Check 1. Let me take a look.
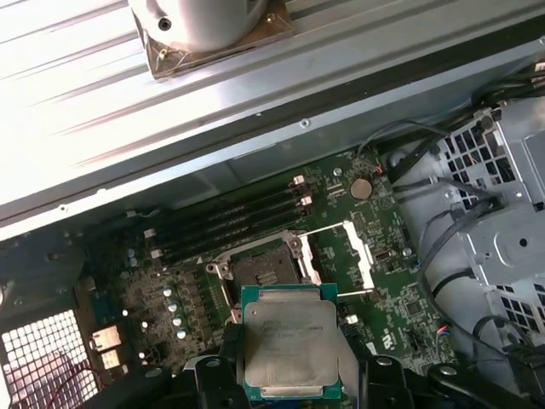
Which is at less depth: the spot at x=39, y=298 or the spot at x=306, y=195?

The spot at x=39, y=298.

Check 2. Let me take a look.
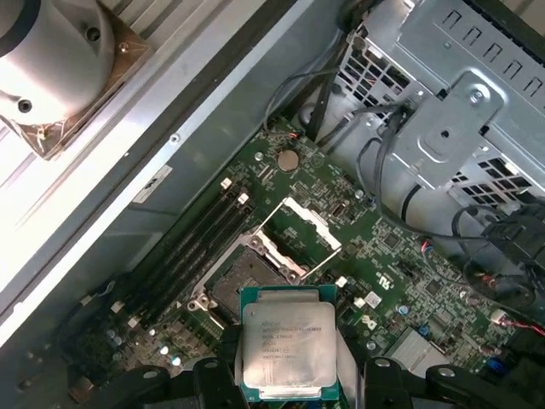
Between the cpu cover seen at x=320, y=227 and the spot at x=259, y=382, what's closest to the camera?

The spot at x=259, y=382.

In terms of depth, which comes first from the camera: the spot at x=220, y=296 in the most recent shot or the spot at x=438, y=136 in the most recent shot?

The spot at x=438, y=136 in the most recent shot.

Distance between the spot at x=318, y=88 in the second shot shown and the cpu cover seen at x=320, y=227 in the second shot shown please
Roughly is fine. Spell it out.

Fourteen centimetres.

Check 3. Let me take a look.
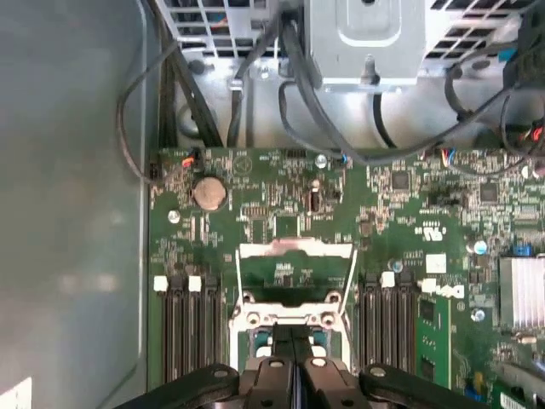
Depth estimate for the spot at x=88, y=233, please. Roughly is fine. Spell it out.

Fifteen centimetres.

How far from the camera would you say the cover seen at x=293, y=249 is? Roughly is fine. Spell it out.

Twenty-two centimetres.

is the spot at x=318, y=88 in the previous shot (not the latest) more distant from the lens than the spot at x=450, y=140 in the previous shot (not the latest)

Yes.

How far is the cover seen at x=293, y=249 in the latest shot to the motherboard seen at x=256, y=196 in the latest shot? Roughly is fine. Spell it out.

Four centimetres.

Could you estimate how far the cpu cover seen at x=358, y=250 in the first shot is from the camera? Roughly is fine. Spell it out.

Thirty-two centimetres.

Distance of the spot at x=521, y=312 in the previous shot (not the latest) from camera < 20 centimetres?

No.

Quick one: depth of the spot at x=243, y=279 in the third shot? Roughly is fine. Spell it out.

Twenty-two centimetres.

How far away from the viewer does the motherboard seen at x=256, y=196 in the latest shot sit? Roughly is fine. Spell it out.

Twenty-two centimetres.

